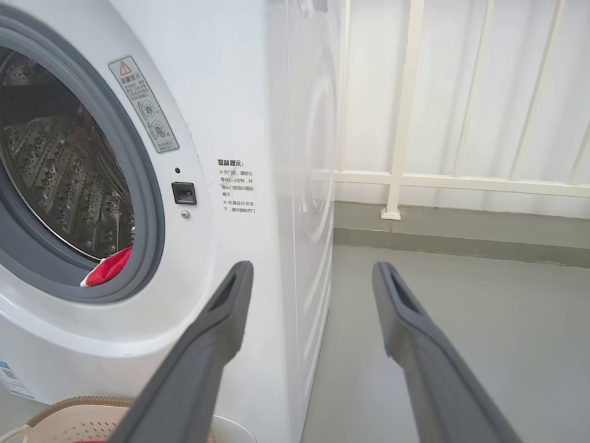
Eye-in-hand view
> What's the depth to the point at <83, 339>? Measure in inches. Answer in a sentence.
The camera is 16.5 in from the point at <83, 339>.
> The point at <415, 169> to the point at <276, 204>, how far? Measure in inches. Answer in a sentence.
My estimate is 35.5 in.
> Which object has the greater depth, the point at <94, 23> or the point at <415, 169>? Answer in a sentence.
The more distant is the point at <415, 169>.
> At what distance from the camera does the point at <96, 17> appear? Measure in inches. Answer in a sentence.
Its depth is about 8.9 in.
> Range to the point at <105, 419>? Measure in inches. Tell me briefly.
16.9 in.
